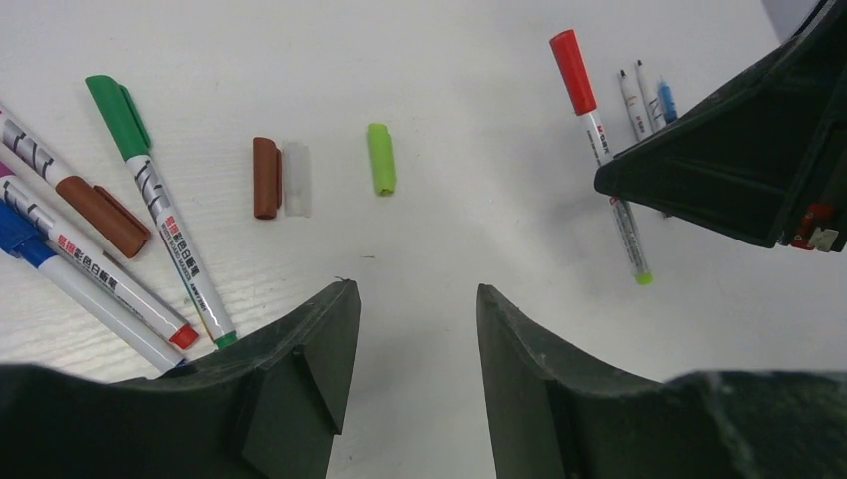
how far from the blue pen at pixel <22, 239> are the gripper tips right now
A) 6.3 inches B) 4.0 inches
A)
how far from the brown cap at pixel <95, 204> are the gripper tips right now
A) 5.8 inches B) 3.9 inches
A)
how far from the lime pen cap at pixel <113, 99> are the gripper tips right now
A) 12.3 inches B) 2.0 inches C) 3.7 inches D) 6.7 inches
D)
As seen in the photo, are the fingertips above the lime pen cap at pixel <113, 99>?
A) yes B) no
B)
